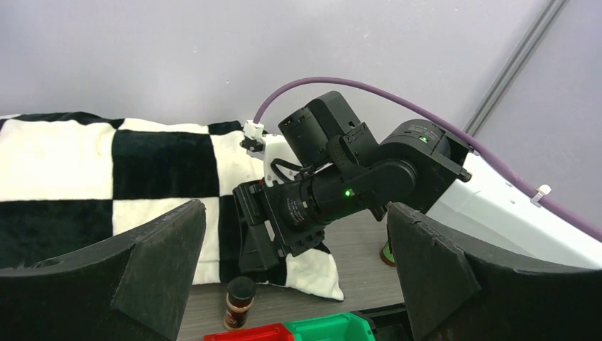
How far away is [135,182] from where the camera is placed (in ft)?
1.436

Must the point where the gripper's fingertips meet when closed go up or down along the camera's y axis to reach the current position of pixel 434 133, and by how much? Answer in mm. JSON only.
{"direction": "up", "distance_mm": 52}

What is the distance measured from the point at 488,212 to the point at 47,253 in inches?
20.10

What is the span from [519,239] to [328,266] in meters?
0.381

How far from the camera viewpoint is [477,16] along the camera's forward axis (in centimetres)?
70.2

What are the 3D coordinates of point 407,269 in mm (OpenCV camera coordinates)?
(43, 39, 122)

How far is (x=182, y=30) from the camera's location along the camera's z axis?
578 mm

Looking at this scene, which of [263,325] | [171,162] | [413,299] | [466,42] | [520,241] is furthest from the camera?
[466,42]

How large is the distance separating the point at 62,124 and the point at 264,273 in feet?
1.275

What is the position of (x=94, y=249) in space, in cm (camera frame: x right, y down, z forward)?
(-6.0, 2.2, 8.8)

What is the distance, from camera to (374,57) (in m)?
0.704

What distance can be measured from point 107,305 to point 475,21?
0.868 meters

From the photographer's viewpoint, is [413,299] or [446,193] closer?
[413,299]

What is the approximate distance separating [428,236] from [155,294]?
9.2 centimetres

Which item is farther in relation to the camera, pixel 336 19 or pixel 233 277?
pixel 336 19

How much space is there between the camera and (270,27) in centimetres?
61.1

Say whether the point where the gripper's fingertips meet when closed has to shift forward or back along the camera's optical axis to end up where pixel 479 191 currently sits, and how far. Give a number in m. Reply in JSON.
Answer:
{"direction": "forward", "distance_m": 0.077}

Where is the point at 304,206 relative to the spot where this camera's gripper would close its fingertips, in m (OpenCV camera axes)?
(0.006, 0.017, 0.171)

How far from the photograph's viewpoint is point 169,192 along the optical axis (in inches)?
17.71

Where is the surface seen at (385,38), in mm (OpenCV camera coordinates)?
(189, -300, 682)

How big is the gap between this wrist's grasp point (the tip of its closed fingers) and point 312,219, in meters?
0.177

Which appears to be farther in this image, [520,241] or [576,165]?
[576,165]

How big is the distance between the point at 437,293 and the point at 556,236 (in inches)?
6.95

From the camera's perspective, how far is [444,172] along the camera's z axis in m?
0.234

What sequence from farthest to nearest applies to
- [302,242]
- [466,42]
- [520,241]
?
[466,42] > [302,242] > [520,241]

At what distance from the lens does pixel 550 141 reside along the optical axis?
0.708 metres

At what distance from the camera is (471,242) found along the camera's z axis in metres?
0.094
